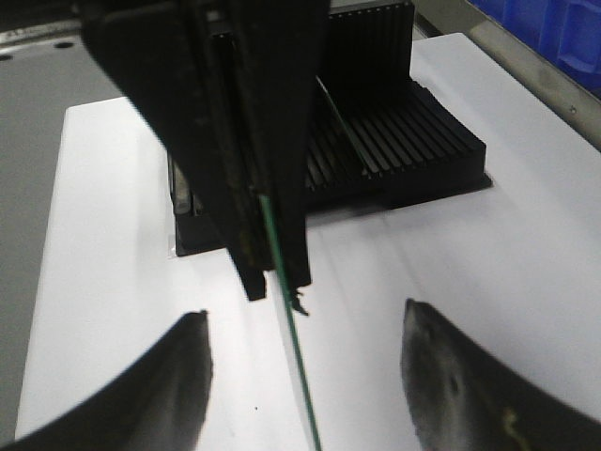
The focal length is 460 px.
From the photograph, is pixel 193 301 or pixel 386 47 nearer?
pixel 193 301

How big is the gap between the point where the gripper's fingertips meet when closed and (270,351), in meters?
0.20

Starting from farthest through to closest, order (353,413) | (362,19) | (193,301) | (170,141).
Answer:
(362,19) → (193,301) → (353,413) → (170,141)

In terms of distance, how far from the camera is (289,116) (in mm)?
105

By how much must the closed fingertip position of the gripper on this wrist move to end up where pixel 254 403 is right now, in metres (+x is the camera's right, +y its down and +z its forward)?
(-0.030, 0.083, 0.167)

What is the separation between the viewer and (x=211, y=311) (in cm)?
33.0

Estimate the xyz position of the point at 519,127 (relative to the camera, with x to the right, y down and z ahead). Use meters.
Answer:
(0.216, -0.085, 0.454)

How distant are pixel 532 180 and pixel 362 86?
18.6 centimetres

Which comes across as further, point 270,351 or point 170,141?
point 270,351

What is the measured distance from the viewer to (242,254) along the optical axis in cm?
11.4

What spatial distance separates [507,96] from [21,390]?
1.646ft

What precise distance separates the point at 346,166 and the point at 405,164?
0.156 ft

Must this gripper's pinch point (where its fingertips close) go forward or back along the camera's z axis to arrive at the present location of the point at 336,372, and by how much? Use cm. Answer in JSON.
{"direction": "forward", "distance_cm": 17.7}

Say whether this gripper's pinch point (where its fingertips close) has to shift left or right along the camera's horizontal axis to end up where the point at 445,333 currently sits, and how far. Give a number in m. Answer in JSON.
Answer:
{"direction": "right", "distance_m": 0.027}

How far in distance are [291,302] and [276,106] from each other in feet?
0.17

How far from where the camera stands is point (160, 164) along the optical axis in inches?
17.57

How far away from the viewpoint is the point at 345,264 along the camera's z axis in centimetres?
35.1

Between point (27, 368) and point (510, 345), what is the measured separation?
0.32 metres

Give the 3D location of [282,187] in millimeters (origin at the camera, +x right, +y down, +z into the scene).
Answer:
(-4, -7, 112)

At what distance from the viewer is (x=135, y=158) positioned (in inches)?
17.93

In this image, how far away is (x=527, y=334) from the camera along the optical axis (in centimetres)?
30.5

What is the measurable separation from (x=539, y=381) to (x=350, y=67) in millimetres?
327

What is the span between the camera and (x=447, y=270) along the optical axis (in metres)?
0.34

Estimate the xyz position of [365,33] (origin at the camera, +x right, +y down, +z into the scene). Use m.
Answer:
(0.066, -0.177, 0.454)

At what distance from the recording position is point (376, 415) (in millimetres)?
275

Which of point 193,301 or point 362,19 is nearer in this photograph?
point 193,301

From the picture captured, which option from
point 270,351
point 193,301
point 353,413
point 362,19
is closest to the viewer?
point 353,413
